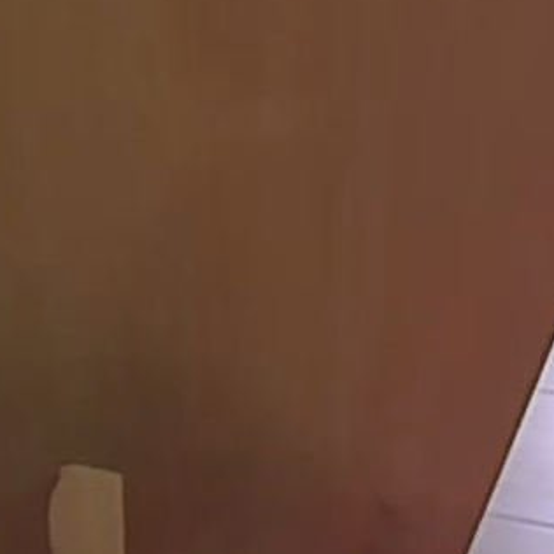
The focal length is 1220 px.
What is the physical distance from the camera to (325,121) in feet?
0.844

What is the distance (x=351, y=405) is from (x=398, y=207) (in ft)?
0.305

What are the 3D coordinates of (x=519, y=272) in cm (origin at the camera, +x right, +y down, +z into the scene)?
(5.5, -0.1, 27.9)

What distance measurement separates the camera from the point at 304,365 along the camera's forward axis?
338 mm

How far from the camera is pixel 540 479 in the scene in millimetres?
1488

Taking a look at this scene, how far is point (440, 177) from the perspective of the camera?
0.263 meters

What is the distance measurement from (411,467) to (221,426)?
0.060 metres

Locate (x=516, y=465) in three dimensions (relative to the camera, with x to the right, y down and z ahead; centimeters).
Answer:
(29.3, 23.1, 149.4)

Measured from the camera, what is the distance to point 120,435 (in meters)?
0.397

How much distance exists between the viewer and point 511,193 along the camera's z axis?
260 millimetres

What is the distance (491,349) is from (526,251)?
0.040 meters

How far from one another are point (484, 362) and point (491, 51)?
0.336 ft

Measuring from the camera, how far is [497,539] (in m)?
1.472

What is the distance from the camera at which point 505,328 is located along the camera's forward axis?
296 mm

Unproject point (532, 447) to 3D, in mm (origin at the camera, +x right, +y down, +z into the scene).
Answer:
(312, 210, 1496)

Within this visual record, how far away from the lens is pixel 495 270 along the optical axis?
0.920 feet

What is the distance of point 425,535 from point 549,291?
0.142 meters
